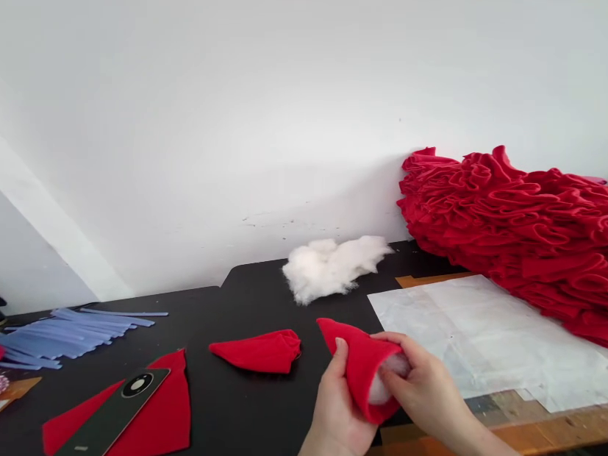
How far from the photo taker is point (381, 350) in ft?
0.839

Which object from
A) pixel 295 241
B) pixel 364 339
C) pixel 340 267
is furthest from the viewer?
pixel 295 241

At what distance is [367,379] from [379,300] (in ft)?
0.955

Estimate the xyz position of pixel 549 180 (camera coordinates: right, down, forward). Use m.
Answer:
(0.462, -0.120, 0.402)

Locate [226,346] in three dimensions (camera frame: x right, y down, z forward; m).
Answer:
(-0.140, 0.288, 0.442)

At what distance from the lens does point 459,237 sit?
1.556ft

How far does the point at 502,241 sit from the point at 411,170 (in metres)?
0.323

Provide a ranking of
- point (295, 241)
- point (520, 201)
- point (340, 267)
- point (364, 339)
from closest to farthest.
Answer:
point (364, 339)
point (520, 201)
point (340, 267)
point (295, 241)

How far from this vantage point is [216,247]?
0.762 meters

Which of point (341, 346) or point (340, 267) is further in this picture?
point (340, 267)

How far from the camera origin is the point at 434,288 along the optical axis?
1.651 feet

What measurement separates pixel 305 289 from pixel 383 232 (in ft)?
1.217

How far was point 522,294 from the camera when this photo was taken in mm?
406

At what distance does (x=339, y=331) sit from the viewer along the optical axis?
31.0cm

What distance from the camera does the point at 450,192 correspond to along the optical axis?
18.30 inches

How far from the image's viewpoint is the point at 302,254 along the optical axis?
1.907ft

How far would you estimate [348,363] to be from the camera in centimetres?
25.9

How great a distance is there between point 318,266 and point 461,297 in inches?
12.37

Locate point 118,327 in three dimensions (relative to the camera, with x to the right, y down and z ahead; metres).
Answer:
(-0.440, 0.317, 0.594)

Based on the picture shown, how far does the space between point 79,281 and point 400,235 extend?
962 millimetres

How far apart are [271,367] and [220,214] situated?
53.0 centimetres

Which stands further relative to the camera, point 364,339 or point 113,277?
point 113,277
